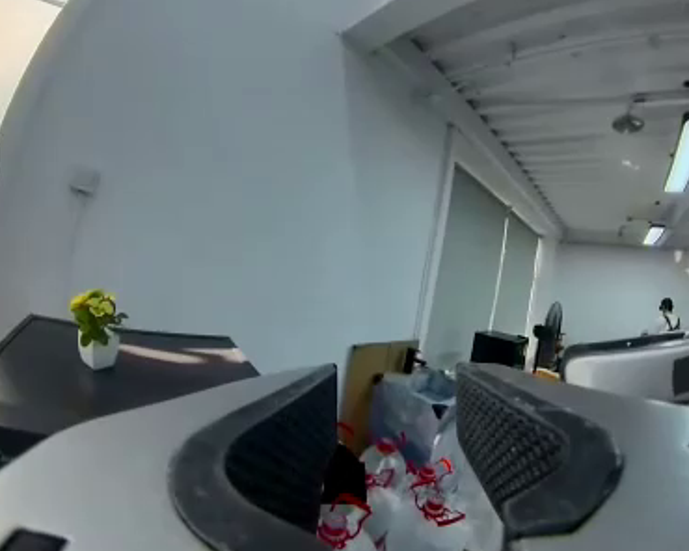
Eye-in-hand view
**Question:** What is the direct line distance between the surface at (591, 19) and the surface at (375, 97)?
**Answer:** 134 centimeters.

**Question:** Distance, the surface at (256, 246) to the surface at (513, 13)?
**Answer:** 183 centimeters.

**Question:** Please report the distance between the lens and the surface at (375, 97).
**Answer:** 146 centimeters.

**Question:** How much is the distance from the surface at (367, 157) to the surface at (559, 94)?
**Answer:** 151 centimeters.

**Question:** Answer this for the image: the surface at (256, 246) closer to the camera than the surface at (367, 157)? (yes/no)
**Answer:** Yes.

**Question:** Find the distance between the surface at (559, 94) and the camera.
**Answer:** 136 centimeters.

